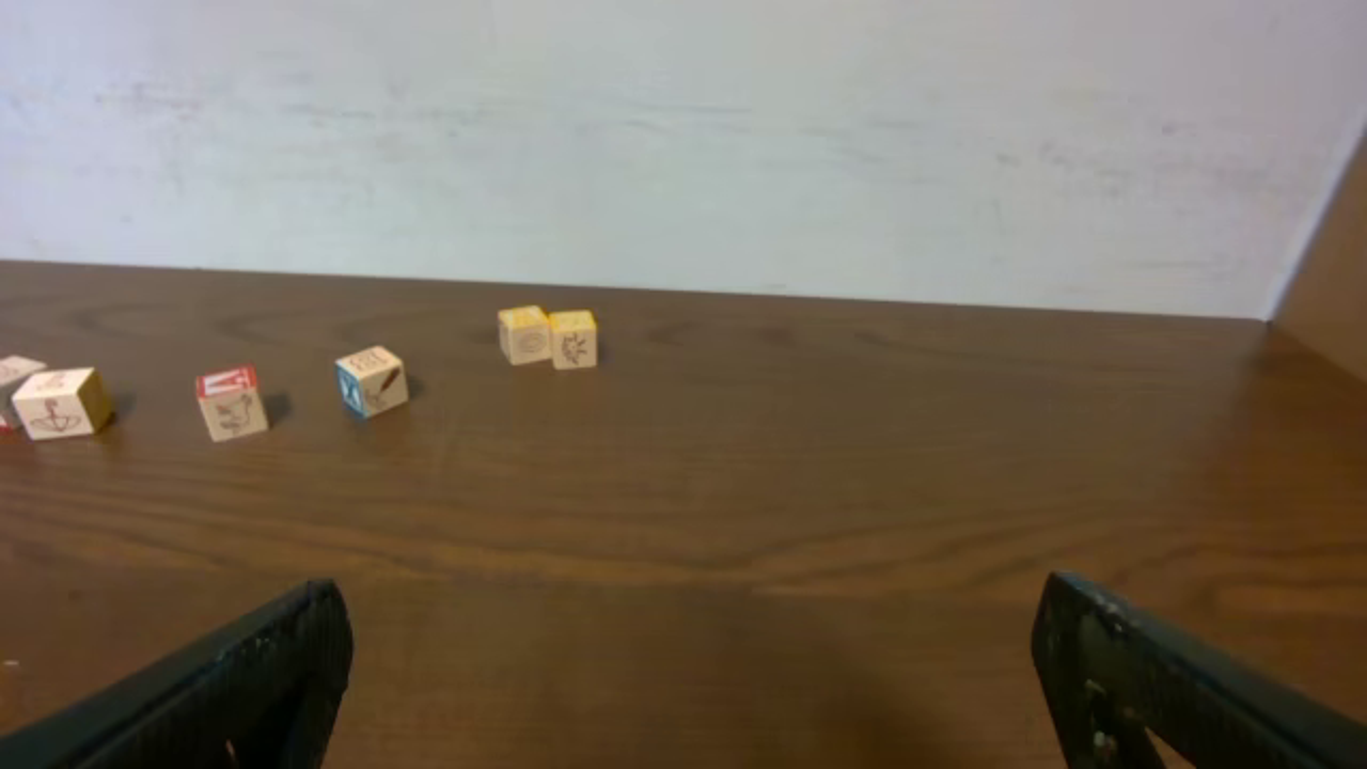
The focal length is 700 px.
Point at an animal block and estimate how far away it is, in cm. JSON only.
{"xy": [372, 381], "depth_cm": 41.1}
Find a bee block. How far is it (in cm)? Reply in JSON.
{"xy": [225, 391], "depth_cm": 38.5}
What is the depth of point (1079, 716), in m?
0.085
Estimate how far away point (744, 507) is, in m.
0.365
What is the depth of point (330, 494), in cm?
36.0
